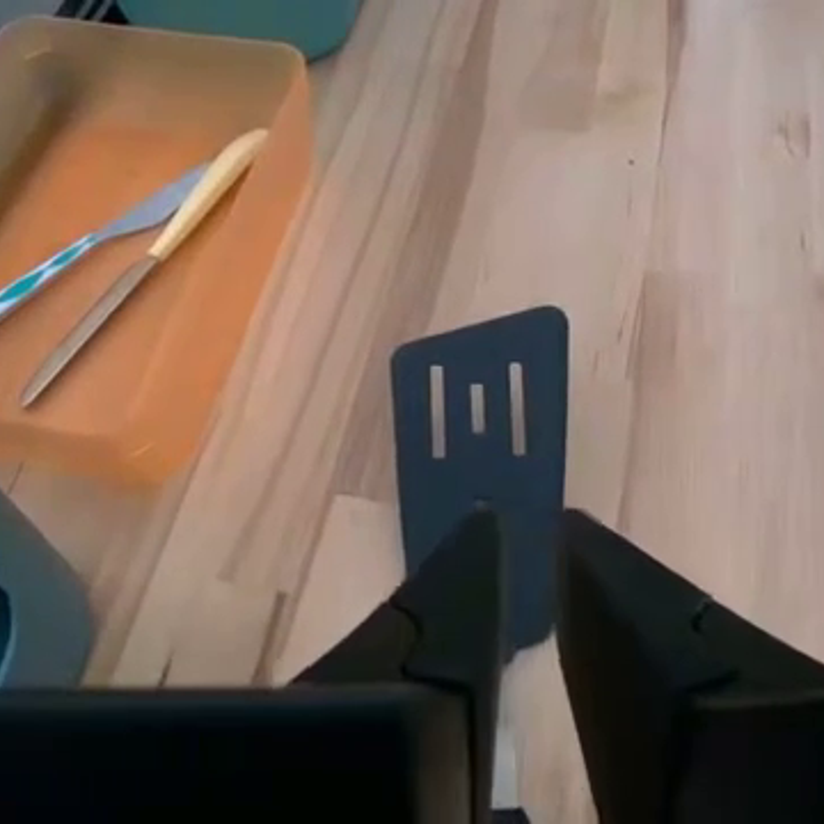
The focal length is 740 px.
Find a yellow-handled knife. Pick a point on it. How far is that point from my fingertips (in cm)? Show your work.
Where the fingertips would meet: at (530, 548), depth ≈ 11.0 cm
Yellow-handled knife: at (184, 227), depth ≈ 42.5 cm
Forward = object depth - fingertip depth = 42.5 - 11.0 = 31.5 cm
Right of the fingertips ≈ -17.0 cm
Down from the fingertips ≈ -12.9 cm
Total distance = sqrt(forward^2 + right^2 + down^2) = sqrt(31.5^2 + (-17.0)^2 + (-12.9)^2) = 38.0 cm
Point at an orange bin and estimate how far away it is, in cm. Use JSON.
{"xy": [92, 106], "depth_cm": 47.3}
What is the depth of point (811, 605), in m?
0.326
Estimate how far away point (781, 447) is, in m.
0.363
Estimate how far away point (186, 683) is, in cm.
31.5
